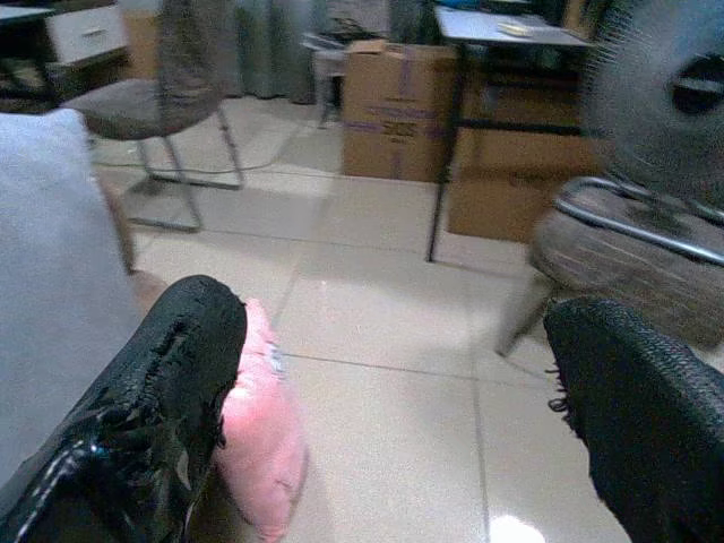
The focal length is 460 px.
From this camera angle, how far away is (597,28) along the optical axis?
1057 millimetres

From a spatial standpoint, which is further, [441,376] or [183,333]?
[441,376]

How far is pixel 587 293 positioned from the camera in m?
0.898

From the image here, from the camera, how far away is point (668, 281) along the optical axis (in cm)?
80.3

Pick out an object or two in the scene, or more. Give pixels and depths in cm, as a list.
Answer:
- pink pillow [263, 430]: 68.5 cm

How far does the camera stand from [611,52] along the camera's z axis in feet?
2.874

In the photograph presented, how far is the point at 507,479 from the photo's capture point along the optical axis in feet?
2.970

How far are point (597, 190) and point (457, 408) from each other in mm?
586

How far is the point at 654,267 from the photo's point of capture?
2.679 feet

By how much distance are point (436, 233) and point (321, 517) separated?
86.4 centimetres

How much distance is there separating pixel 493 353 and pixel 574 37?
0.806 meters

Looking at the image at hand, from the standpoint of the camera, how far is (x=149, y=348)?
6.8cm

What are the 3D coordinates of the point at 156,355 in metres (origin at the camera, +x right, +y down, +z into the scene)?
(-0.030, 0.013, 0.067)

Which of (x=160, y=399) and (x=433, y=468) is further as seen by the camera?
(x=433, y=468)

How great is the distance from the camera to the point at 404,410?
102.7cm

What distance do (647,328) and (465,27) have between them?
1351 mm

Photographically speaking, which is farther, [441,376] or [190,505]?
[441,376]

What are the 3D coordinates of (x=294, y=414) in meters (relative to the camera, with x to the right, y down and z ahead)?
(-0.122, 0.264, 0.831)
